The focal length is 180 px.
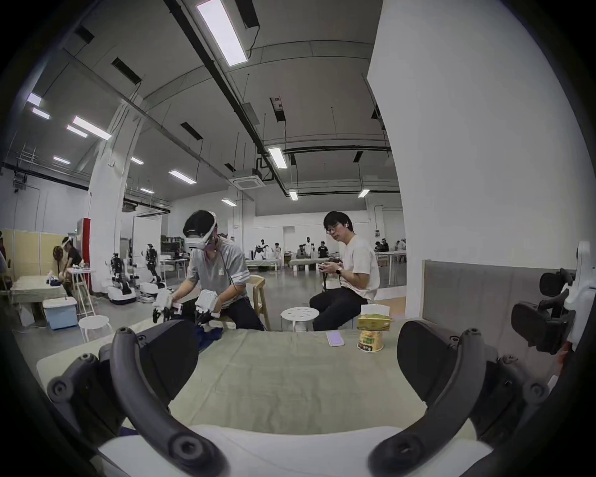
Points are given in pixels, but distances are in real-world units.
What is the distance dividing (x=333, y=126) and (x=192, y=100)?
15.899 feet

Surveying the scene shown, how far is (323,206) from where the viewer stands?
916.6 cm

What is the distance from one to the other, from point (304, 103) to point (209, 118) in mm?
3162

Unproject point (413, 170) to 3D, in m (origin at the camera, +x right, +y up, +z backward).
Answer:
(0.914, 0.543, -1.150)

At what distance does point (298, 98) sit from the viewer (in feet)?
13.757

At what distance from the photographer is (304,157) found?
25.713 ft

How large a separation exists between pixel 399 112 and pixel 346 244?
1.273 m

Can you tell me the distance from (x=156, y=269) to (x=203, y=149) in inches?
216.42

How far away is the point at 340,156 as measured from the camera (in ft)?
25.309

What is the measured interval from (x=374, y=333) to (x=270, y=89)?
5648mm

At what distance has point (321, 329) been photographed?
106.6 centimetres

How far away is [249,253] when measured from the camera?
905.7cm

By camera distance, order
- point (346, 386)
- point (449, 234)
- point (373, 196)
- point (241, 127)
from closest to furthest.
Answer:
point (346, 386), point (449, 234), point (241, 127), point (373, 196)

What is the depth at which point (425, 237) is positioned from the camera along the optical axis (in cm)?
108.6

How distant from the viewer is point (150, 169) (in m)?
6.276

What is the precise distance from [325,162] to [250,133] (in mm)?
5481

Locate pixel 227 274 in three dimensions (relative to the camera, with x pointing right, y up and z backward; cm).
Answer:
(-51.9, -25.8, -121.6)

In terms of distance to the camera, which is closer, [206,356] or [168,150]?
[206,356]

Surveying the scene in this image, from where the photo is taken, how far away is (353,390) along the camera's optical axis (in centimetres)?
43.6

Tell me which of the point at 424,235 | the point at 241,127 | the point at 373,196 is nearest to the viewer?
the point at 424,235

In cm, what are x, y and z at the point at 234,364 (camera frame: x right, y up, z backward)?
(-27.7, -54.3, -60.9)

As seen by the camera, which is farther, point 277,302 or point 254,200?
point 254,200

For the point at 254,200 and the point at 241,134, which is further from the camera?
the point at 254,200
